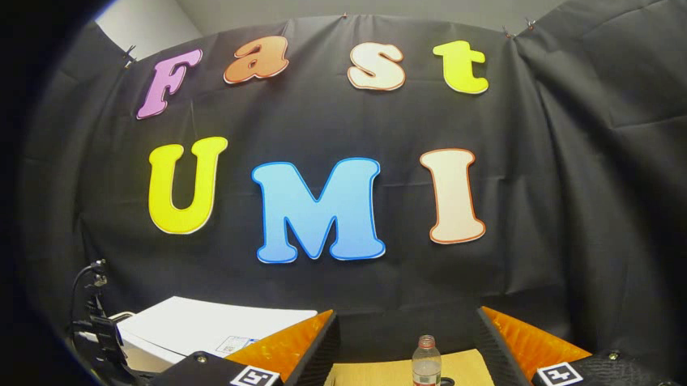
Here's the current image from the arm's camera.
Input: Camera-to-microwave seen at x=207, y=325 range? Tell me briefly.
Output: 0.390 m, roughly.
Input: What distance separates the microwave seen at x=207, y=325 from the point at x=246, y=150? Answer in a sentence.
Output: It comes to 0.503 m.
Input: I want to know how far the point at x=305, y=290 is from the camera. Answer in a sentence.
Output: The camera is 0.640 m from the point at x=305, y=290.
